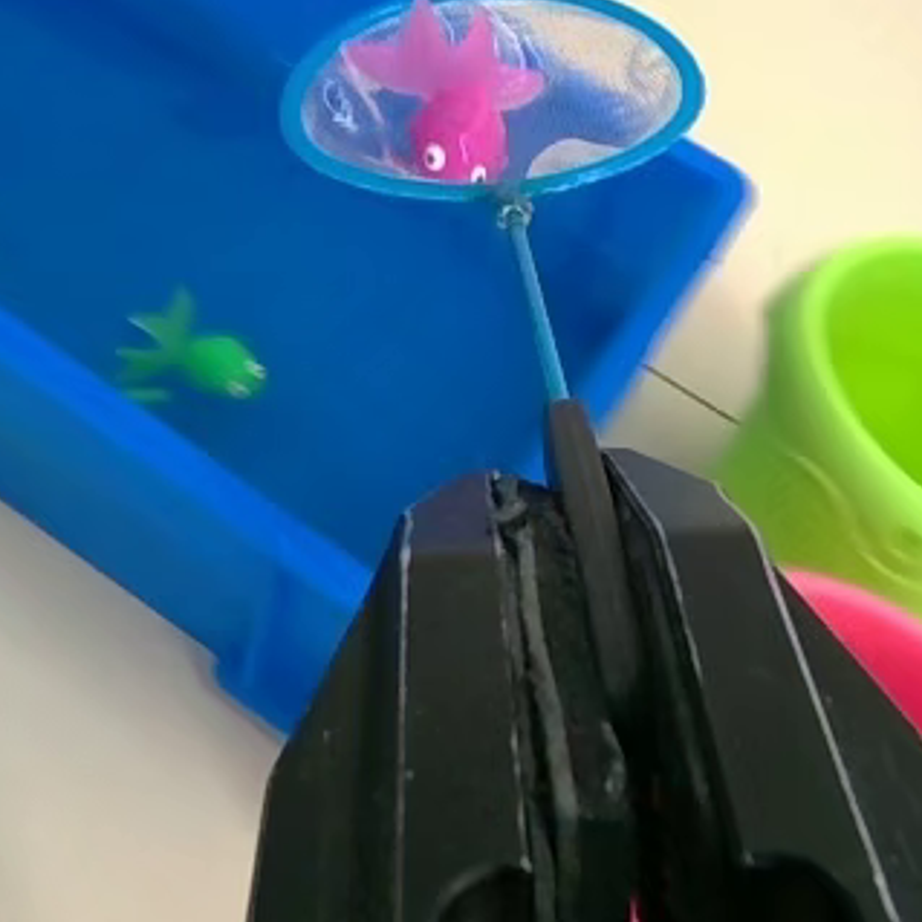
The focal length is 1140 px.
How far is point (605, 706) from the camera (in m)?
0.066
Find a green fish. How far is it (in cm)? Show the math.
Location: (218, 365)
Endpoints: (121, 349), (242, 342)
Size in pixels = √((242 − 121)² + (349 − 342)²) = 121 px
Physical size ≈ 3.3 cm
Distance = focal length × physical size ÷ size in pixels = 1140 × 3.3 ÷ 121 = 31.1 cm
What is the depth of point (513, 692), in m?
0.063
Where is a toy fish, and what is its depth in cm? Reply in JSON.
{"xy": [463, 85], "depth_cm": 21.5}
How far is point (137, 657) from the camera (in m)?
0.278
